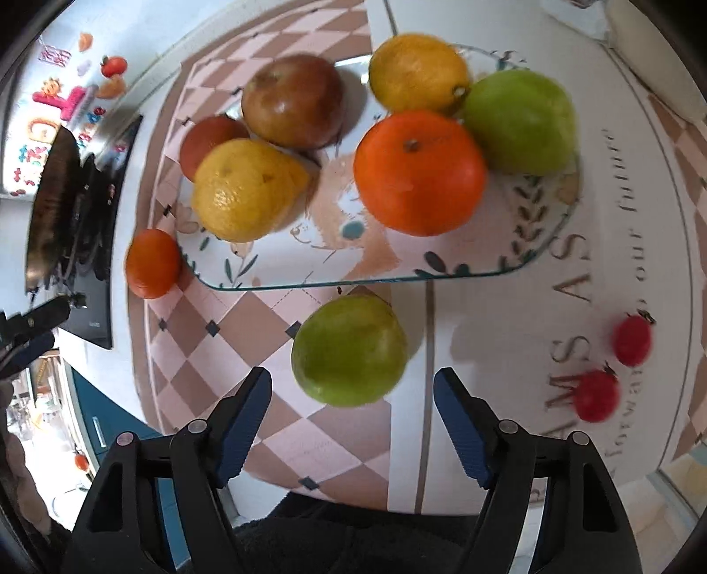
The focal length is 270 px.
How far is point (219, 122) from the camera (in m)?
0.139
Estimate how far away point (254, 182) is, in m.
0.119
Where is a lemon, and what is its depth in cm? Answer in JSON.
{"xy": [248, 184], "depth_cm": 11.9}
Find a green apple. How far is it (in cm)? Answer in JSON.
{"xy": [349, 351], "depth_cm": 11.5}
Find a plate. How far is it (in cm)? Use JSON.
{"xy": [330, 242], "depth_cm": 15.8}
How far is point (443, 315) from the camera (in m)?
0.147
